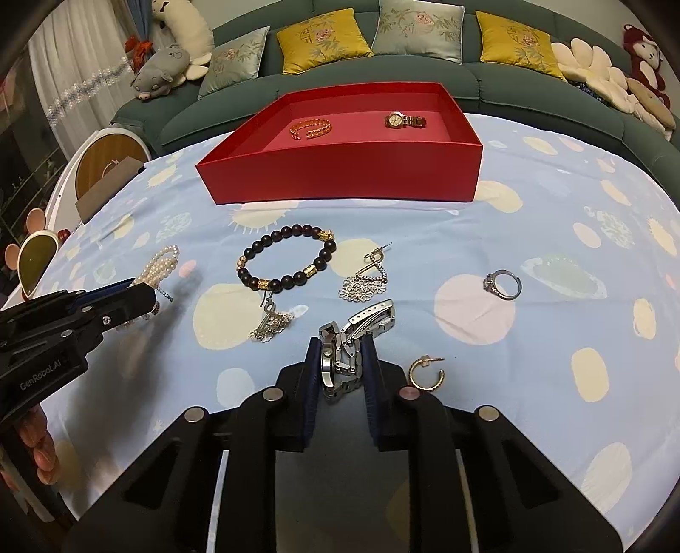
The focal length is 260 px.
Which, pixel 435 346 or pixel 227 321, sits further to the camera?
pixel 227 321

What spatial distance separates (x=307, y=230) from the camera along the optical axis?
183mm

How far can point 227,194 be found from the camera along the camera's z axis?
22.1cm

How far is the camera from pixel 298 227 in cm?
18.5

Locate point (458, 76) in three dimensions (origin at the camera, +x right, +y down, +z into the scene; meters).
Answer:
(0.390, -0.656, 0.608)

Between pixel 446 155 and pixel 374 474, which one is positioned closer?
pixel 374 474

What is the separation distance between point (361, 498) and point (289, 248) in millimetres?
158

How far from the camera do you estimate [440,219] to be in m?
0.171

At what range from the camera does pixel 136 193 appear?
0.350 metres

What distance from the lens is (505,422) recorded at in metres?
0.059

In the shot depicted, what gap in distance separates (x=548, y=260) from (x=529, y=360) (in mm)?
75

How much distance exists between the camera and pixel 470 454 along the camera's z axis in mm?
58

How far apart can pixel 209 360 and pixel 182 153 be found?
467 millimetres

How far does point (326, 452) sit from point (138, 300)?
0.131 metres

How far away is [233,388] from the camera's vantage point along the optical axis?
122 millimetres

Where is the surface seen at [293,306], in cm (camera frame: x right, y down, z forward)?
(-2.7, 1.7, 14.9)

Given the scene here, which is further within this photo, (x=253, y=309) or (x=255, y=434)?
(x=253, y=309)

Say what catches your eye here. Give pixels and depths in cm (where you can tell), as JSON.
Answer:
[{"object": "gold hoop earring", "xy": [427, 373]}, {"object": "silver watch", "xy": [353, 340], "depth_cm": 12.3}]
